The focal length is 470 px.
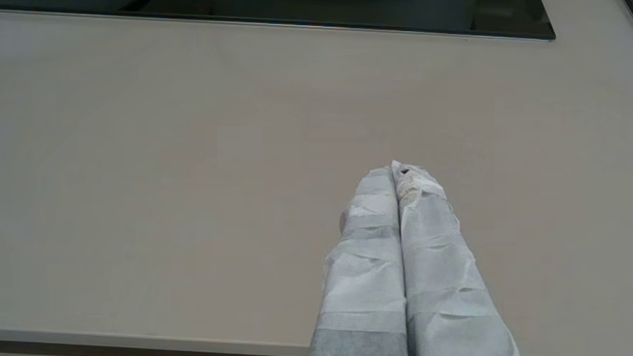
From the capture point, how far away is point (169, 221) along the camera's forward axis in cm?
26.1

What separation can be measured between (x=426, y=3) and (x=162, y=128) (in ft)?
0.771

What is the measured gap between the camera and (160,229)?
0.258 metres

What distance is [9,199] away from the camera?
27.6cm

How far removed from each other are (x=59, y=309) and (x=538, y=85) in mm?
324

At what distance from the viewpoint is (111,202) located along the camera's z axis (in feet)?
0.890

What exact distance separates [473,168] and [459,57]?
4.30 inches

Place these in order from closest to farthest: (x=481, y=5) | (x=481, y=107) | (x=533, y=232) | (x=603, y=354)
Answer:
(x=603, y=354), (x=533, y=232), (x=481, y=107), (x=481, y=5)

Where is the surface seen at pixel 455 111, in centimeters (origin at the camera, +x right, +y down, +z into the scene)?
(9.4, -4.5, 30.9)

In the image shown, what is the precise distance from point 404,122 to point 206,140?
12.7 centimetres

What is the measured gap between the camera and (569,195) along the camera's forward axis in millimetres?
261

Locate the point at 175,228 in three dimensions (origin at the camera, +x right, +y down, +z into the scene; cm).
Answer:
(-7.5, 2.8, 25.8)

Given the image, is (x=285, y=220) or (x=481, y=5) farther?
(x=481, y=5)

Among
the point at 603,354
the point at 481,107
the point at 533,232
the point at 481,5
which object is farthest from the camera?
the point at 481,5

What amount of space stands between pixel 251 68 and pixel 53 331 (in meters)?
0.206

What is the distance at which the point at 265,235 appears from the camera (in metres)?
0.252

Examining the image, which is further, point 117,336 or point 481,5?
point 481,5

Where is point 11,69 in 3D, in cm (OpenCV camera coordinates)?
(-21.3, -7.6, 35.0)

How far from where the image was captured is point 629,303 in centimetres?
21.7

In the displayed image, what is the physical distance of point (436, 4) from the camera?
0.388m

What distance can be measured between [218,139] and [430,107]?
14.1cm

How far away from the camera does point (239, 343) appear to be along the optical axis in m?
0.215

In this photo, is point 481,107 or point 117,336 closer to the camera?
point 117,336
